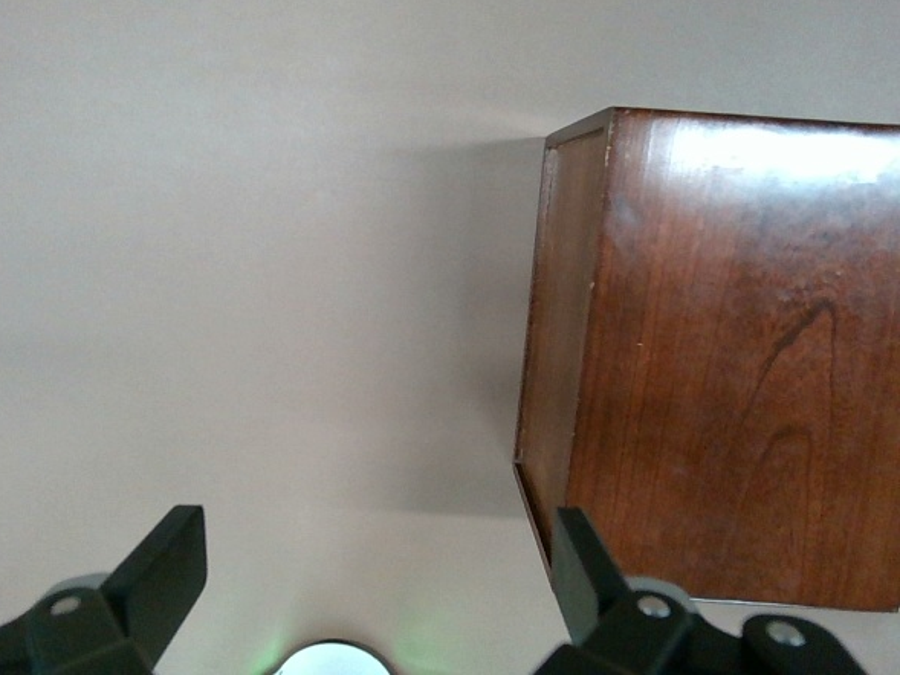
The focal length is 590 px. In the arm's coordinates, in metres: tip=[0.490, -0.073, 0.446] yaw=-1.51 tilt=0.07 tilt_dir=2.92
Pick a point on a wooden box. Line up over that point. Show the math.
Wooden box: at (711, 399)
Where the gripper would land: (415, 306)
Error right in the picture ≈ 0.207 m
Error up in the picture ≈ -0.036 m
Picture right, in the arm's axes = (cos(yaw), sin(yaw)) = (cos(-1.51), sin(-1.51)) = (0.061, -0.998)
Picture up, in the arm's axes = (-sin(yaw), cos(yaw)) = (0.998, 0.061)
Move = error right × picture right + error up × picture up = 0.207 × (0.061, -0.998) + (-0.036) × (0.998, 0.061) = (-0.023, -0.209) m
Target = tip + move = (0.490, -0.073) + (-0.023, -0.209) = (0.467, -0.282) m
Distance to move = √((-0.023)² + (-0.209)²) = 0.210 m
Lined up to begin with (within 0.02 m)? 0.210 ≥ 0.02, so no
